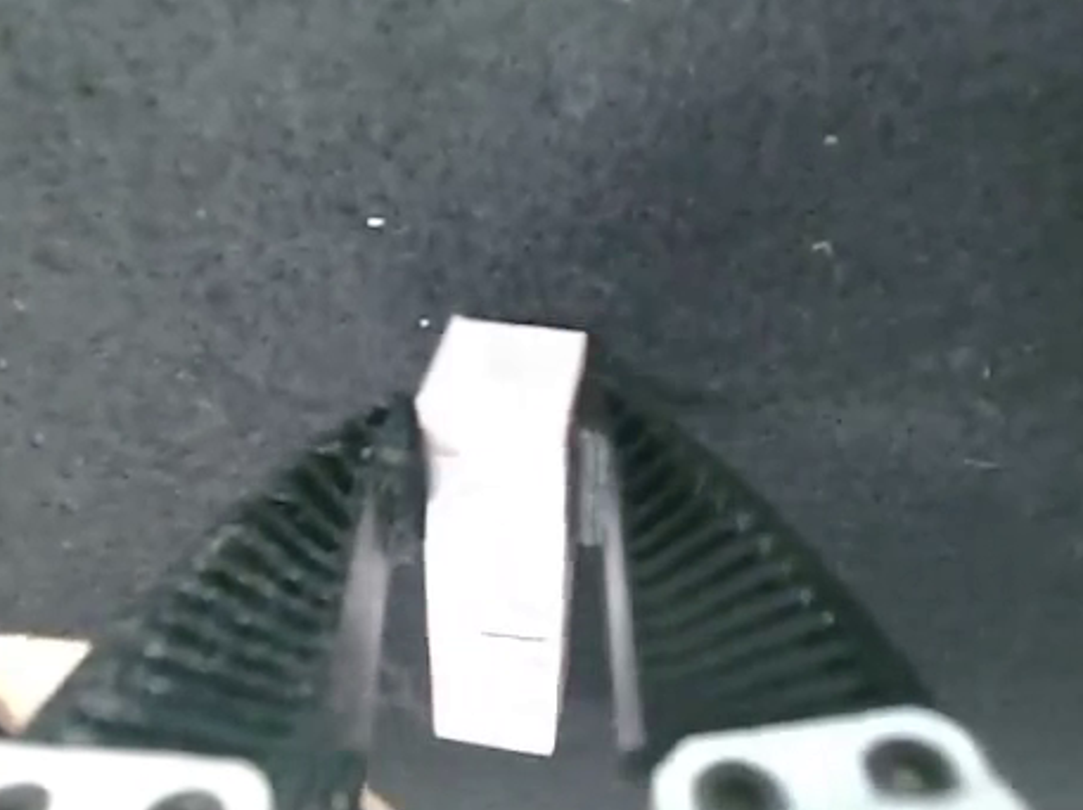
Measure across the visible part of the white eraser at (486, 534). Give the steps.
True span ≈ 1.8 cm
Edge pixels: (425, 530), (569, 540)
Apparent span = sqrt((569 - 425)^2 + (540 - 530)^2) = 144 px
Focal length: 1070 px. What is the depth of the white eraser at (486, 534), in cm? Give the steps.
Distance = focal length * true span / apparent span = 1070 * 1.8 / 144 = 13.4 cm
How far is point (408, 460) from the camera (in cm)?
11.9
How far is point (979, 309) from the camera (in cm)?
11.3
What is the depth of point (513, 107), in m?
0.110
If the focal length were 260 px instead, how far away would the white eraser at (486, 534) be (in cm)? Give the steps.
Distance = focal length * true span / apparent span = 260 * 1.8 / 144 = 3.2 cm
